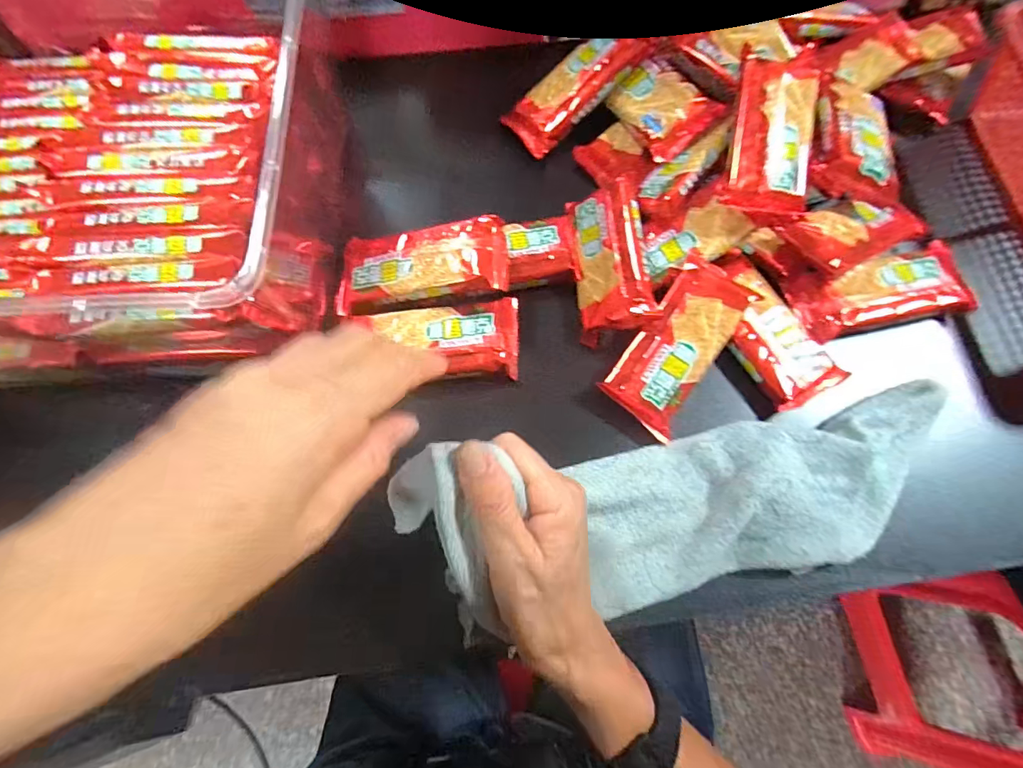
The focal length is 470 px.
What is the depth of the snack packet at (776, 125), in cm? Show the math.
Edge pixels: (787, 59), (768, 221)
Real size ≈ 11.2 cm
Apparent size = √((787 - 768)² + (221 - 59)²) = 163 px
Distance from the camera = focal length × real size / apparent size = 470 × 11.2 / 163 = 32.3 cm
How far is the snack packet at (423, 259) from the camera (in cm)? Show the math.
Edge pixels: (340, 278), (508, 253)
Real size ≈ 12.0 cm
Apparent size = √((508 - 340)² + (278 - 253)²) = 170 px
Distance from the camera = focal length × real size / apparent size = 470 × 12.0 / 170 = 33.2 cm
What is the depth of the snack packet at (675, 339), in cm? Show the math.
Edge pixels: (729, 275), (629, 414)
Real size ≈ 11.7 cm
Apparent size = √((729 - 629)² + (414 - 275)²) = 171 px
Distance from the camera = focal length × real size / apparent size = 470 × 11.7 / 171 = 32.2 cm
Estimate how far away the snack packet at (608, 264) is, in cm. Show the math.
Edge pixels: (600, 188), (626, 329)
Real size ≈ 10.4 cm
Apparent size = √((626 - 600)² + (329 - 188)²) = 143 px
Distance from the camera = focal length × real size / apparent size = 470 × 10.4 / 143 = 34.2 cm
